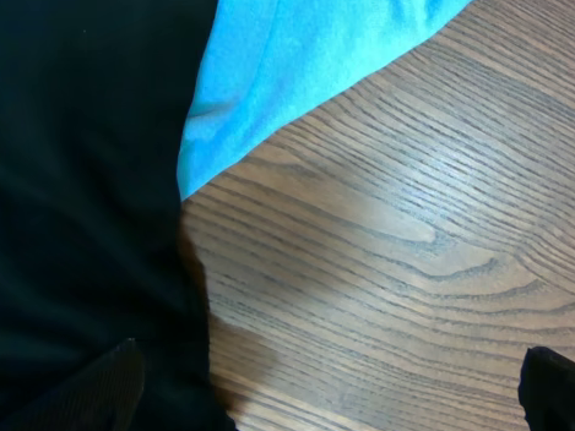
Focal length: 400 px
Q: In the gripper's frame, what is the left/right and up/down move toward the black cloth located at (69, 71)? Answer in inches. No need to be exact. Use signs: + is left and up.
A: (5, 2)
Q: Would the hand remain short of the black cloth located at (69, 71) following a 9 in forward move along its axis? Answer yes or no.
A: no
